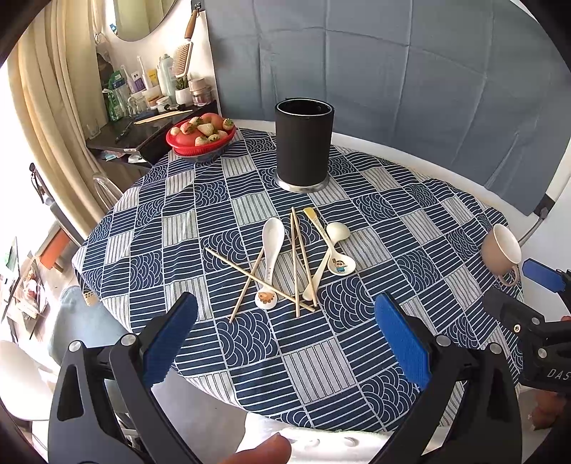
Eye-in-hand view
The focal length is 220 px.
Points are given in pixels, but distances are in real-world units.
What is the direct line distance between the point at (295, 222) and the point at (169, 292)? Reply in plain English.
Going straight from the point at (295, 222) to the point at (169, 292) covers 24 cm.
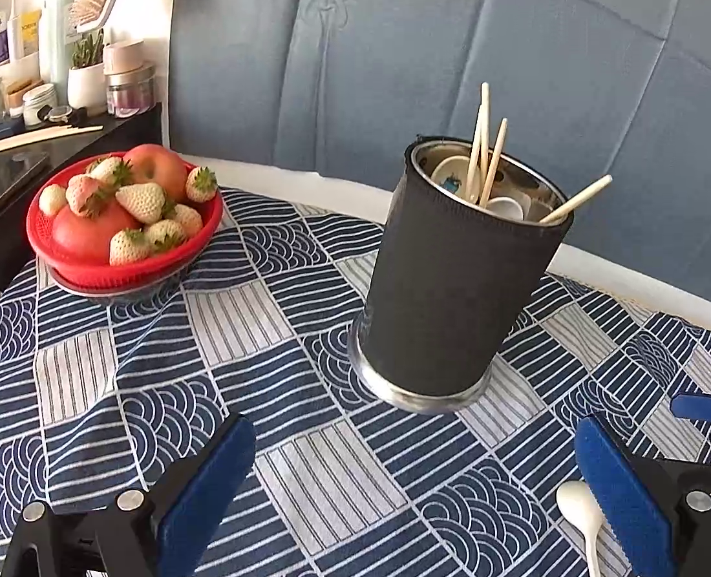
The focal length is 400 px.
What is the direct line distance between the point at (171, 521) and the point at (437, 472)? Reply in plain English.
Going straight from the point at (171, 521) to the point at (437, 472) covers 21 cm.
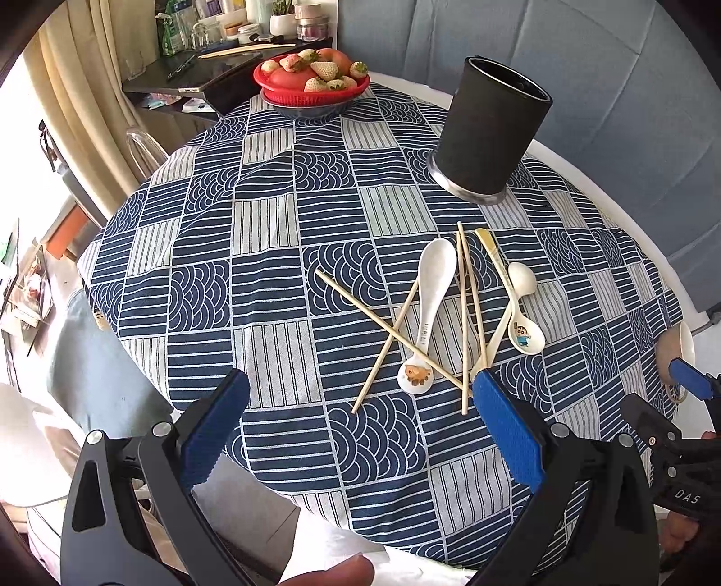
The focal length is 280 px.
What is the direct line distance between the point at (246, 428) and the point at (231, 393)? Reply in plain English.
Going straight from the point at (246, 428) to the point at (231, 393) covers 13 cm.
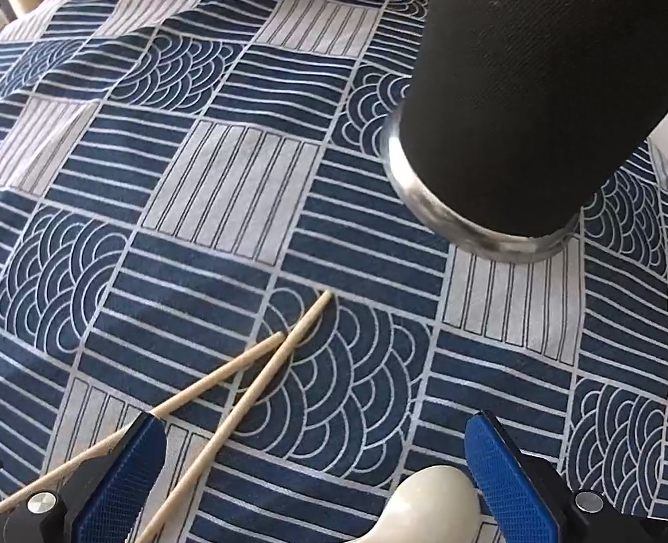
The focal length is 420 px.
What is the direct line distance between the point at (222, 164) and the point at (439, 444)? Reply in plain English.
Going straight from the point at (222, 164) to the point at (439, 444) covers 17 cm.
